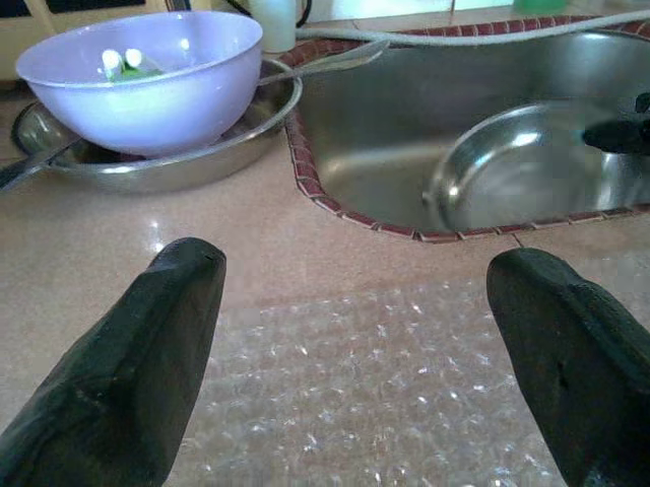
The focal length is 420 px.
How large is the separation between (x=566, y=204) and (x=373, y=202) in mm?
178

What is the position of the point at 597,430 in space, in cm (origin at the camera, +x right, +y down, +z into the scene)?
(4.2, 2.8, 6.3)

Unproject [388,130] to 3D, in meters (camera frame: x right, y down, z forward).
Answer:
(0.069, -0.135, 0.471)

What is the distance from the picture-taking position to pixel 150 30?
287 mm

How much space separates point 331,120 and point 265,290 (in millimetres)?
295

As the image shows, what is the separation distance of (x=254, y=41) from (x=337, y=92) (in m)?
0.197

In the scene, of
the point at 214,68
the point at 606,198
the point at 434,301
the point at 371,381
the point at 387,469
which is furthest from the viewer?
the point at 606,198

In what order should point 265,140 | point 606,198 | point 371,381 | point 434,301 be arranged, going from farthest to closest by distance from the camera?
1. point 606,198
2. point 265,140
3. point 434,301
4. point 371,381

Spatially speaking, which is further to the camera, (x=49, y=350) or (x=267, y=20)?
(x=267, y=20)

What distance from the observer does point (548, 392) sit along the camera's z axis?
7.5cm

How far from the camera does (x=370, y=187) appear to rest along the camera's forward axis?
1.458ft

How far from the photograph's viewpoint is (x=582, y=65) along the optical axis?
0.458 metres

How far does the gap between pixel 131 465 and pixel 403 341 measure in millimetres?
115

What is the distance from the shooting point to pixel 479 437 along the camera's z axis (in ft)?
0.429

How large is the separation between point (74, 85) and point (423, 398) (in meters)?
0.212

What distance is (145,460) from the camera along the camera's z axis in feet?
0.208

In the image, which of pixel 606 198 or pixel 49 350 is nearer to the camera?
pixel 49 350

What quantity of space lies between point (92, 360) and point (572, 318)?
0.251ft

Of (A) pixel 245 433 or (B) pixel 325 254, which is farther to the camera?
(B) pixel 325 254

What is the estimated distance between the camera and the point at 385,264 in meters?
0.189

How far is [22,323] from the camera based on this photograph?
0.173 meters

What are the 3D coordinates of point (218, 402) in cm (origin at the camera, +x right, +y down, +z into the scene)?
(-3.8, 5.4, 14.2)

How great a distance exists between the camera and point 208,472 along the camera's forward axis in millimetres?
125
